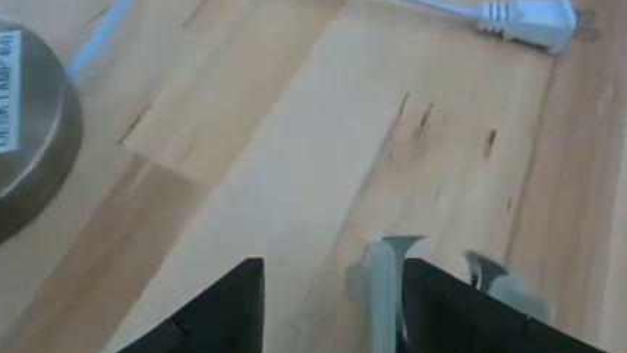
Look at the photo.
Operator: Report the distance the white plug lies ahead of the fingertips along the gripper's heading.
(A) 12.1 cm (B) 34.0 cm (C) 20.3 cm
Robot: A
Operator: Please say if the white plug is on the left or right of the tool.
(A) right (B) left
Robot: A
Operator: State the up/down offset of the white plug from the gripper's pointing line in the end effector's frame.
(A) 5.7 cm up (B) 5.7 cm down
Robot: A
